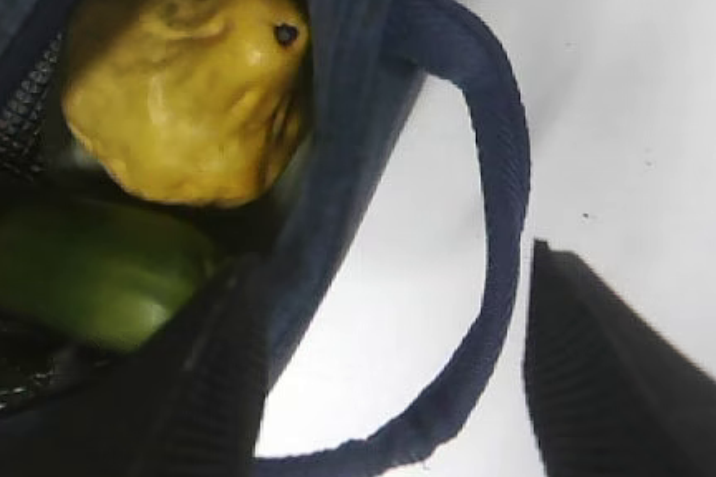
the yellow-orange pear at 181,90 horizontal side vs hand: Left.
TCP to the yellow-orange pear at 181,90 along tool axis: 9.7 centimeters.
